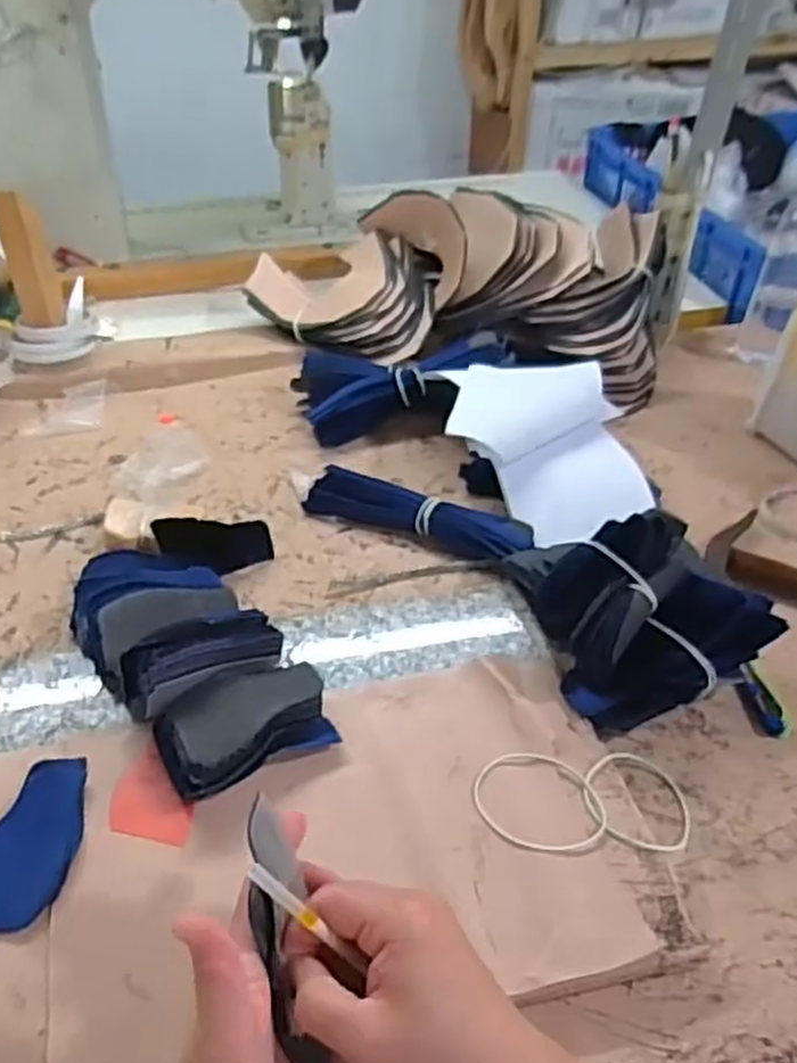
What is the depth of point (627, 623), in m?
0.52
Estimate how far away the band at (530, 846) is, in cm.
49.6
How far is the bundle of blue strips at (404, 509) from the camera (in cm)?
70.6
